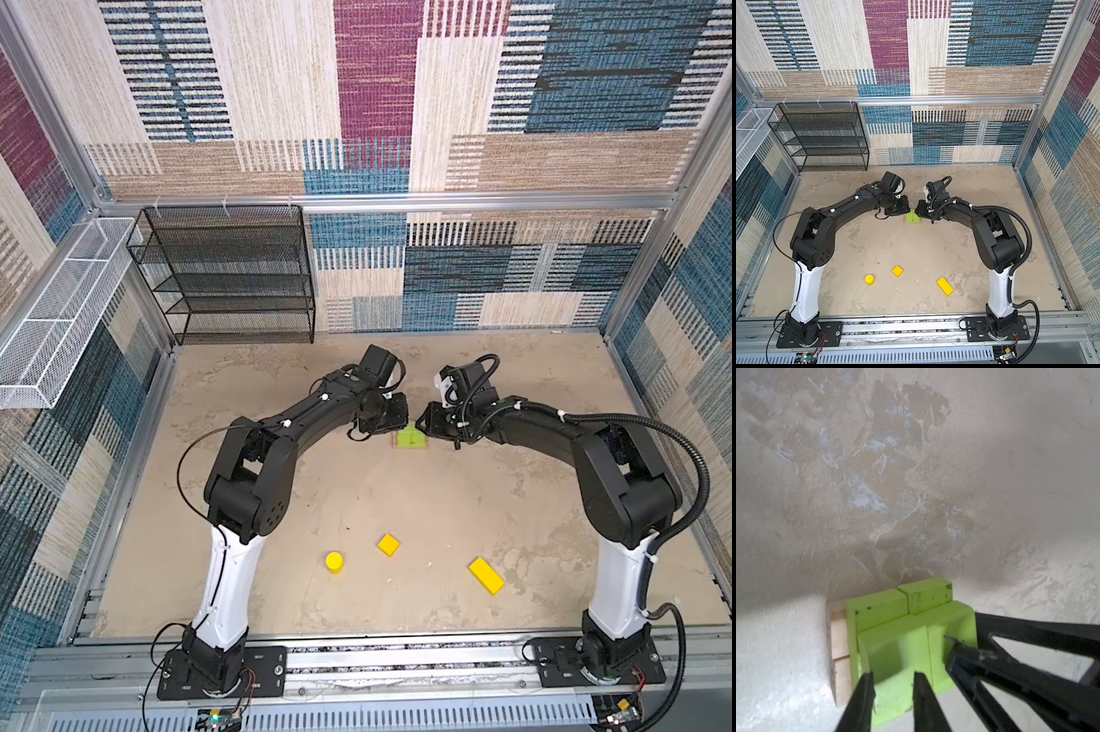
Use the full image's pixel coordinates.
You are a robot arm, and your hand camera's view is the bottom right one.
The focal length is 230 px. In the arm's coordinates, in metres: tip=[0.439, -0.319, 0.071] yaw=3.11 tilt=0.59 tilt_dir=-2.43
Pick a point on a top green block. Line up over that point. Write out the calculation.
Top green block: pixel (896, 651)
Where the gripper would land: (885, 655)
Offset right in the image ≈ 0.006 m
Offset up in the image ≈ 0.000 m
Image right, in the arm's axes = (cos(yaw), sin(yaw)) = (cos(3.11), sin(3.11)) = (-1.000, 0.032)
Image up, in the arm's axes = (-sin(yaw), cos(yaw)) = (-0.032, -1.000)
Move = offset right * image right + offset up * image up = 0.006 * (-1.000, 0.032) + 0.000 * (-0.032, -1.000) = (-0.006, 0.000) m
New position = tip + move = (0.439, -0.319) + (-0.006, 0.000) = (0.433, -0.319) m
Distance to move = sqrt((-0.006)^2 + 0.000^2) = 0.006 m
Lined up already (within 0.02 m)? 0.006 < 0.02, so yes
